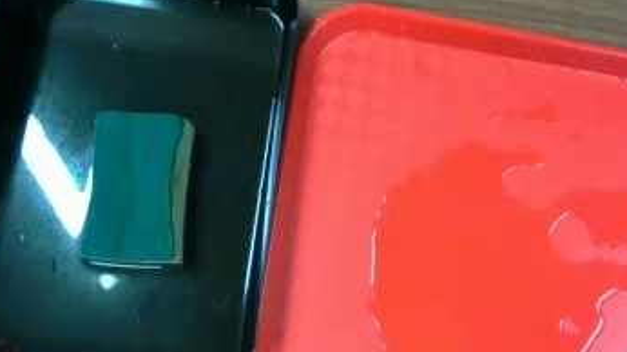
What is the position of the green sponge in centimeters, measured from the camera along the axes x right, y down, z forward?

[-11.7, 3.3, 34.9]

